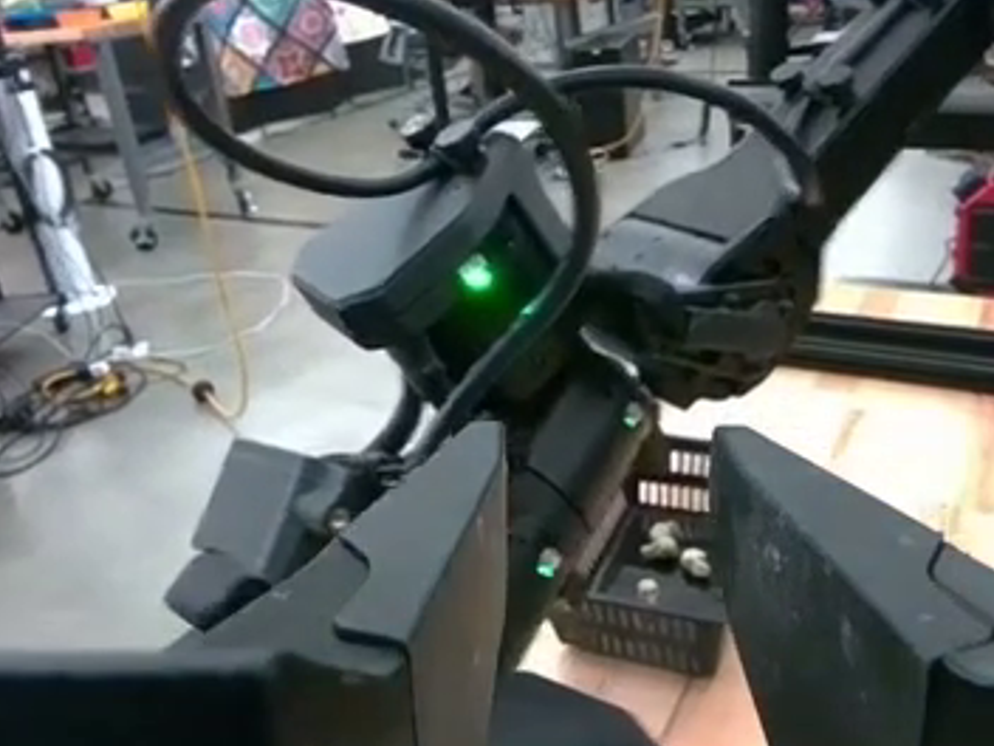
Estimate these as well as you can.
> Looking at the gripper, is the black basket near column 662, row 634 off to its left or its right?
right
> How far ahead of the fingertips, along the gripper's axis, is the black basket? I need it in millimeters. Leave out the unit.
270
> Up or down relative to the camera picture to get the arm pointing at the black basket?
down
